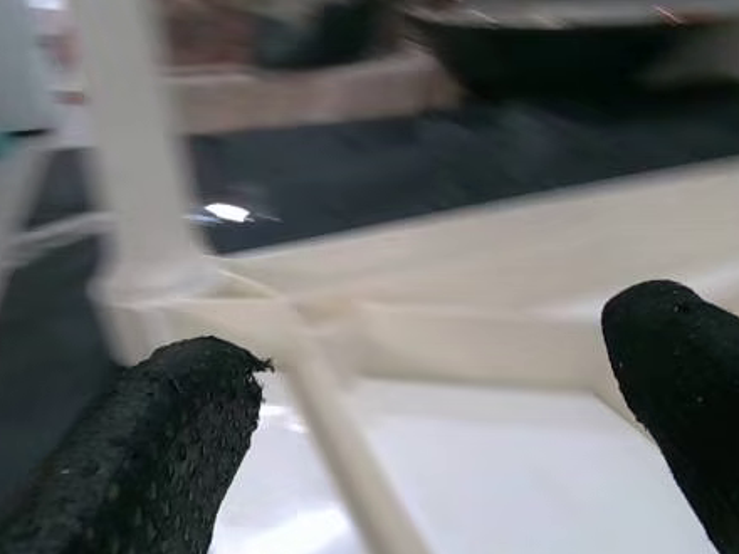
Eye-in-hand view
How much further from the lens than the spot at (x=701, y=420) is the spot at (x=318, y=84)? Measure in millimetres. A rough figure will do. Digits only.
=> 977
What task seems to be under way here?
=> Unclear; the gripper looks empty and moving
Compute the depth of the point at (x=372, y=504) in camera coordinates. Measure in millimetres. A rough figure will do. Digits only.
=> 220
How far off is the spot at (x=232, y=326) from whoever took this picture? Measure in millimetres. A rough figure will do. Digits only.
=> 298
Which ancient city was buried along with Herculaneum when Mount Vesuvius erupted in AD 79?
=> Pompeii
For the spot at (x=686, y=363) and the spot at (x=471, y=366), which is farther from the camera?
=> spot at (x=471, y=366)
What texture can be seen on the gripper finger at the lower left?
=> Small raised bumps
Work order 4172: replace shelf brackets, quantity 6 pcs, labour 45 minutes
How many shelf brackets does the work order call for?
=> 6 pcs
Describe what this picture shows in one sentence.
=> A blurry close-up of two black, textured gripper fingers over a cream-coloured frame around a glossy white surface, with dark surfaces behind.
